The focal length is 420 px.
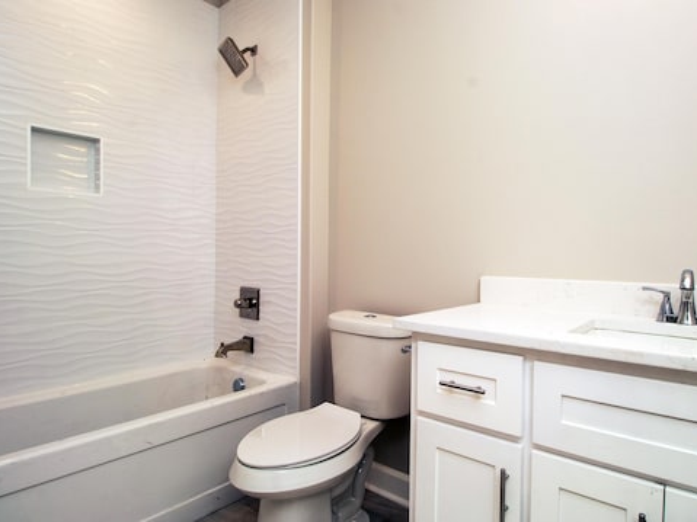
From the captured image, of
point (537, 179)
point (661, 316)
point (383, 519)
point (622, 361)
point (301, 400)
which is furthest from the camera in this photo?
point (301, 400)

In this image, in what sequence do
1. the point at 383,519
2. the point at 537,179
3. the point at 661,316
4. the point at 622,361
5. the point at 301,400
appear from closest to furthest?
the point at 622,361 < the point at 661,316 < the point at 537,179 < the point at 383,519 < the point at 301,400

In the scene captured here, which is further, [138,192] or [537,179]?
[138,192]

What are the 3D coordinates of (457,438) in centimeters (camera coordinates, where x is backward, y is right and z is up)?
(-99, 27, -43)

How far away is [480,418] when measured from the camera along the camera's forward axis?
3.10 ft

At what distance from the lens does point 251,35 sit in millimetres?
2108

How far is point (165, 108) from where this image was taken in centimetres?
212

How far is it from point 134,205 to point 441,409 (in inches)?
66.5

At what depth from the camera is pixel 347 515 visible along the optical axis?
1.49 meters

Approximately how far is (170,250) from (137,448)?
98 cm

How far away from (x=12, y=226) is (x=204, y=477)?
1.21 m

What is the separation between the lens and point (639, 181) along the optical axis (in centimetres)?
115

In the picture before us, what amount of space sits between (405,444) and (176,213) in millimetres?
1534

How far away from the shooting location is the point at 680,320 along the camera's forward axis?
1.00 metres

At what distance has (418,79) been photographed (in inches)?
65.7

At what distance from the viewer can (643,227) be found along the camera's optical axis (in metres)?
1.15

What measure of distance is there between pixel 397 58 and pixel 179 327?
164 centimetres

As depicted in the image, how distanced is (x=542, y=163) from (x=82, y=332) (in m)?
1.95

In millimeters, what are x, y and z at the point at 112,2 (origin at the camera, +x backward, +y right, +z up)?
(-1956, -1024, 1140)

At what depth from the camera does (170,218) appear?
84.4 inches

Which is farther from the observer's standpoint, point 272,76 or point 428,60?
point 272,76

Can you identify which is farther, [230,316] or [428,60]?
[230,316]

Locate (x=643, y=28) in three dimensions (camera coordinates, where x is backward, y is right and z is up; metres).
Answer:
(-1.14, 0.87, 0.68)
